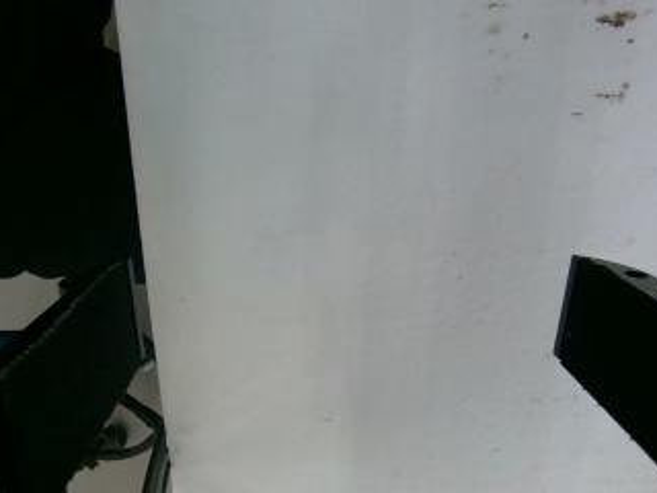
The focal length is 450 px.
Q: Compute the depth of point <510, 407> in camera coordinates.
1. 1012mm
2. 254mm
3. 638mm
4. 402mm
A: 2
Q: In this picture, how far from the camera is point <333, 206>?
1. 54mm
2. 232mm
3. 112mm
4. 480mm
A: 2
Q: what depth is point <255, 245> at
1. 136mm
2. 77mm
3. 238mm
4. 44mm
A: 3
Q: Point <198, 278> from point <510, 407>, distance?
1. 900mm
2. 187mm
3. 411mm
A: 2
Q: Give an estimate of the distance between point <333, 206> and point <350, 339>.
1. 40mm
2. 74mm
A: 2
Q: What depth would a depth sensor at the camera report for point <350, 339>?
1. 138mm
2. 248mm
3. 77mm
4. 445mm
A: 2
